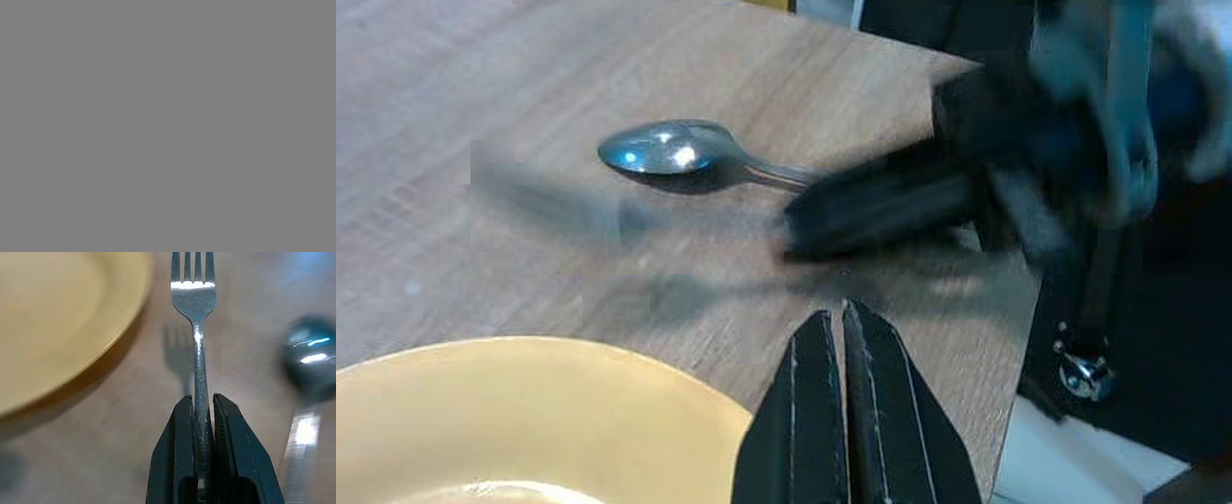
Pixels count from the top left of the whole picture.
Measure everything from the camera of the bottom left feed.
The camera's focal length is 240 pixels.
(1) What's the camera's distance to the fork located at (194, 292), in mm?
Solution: I'd estimate 124 mm.
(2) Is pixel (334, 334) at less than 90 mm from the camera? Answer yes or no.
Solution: no
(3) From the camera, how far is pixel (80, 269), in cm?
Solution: 17.9 cm from the camera.
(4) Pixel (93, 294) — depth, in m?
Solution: Around 0.164 m.
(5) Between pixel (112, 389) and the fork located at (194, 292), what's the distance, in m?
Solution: 0.069 m
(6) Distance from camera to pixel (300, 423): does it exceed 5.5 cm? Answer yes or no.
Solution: yes
